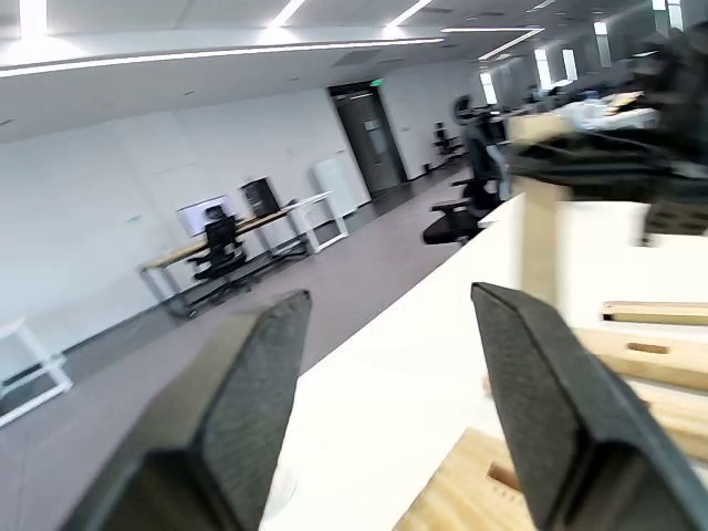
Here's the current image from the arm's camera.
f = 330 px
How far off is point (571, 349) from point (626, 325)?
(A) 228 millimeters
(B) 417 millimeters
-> (B)
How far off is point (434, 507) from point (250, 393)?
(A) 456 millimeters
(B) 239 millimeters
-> (B)
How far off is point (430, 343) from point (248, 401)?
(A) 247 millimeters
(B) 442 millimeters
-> (B)
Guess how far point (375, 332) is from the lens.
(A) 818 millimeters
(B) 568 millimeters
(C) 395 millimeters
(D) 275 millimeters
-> (B)
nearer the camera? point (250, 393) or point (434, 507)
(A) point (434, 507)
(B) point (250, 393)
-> (B)
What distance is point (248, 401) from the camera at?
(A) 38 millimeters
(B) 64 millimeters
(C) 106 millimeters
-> (B)
